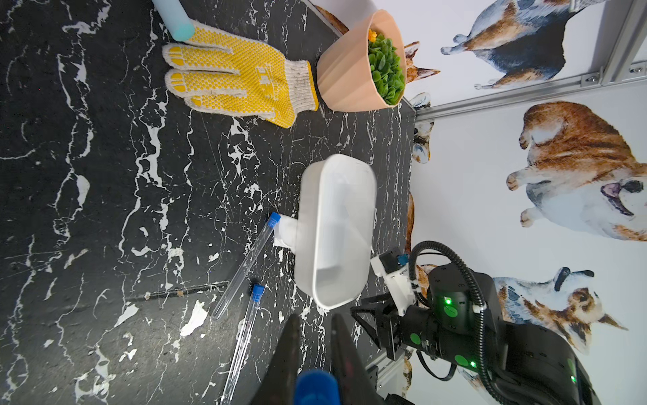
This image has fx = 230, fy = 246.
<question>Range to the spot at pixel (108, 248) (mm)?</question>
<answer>228</answer>
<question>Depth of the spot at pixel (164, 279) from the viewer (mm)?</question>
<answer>264</answer>
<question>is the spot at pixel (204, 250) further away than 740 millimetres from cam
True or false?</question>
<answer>false</answer>
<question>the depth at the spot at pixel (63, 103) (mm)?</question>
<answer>202</answer>
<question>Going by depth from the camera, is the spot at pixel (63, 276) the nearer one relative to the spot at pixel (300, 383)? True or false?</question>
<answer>false</answer>
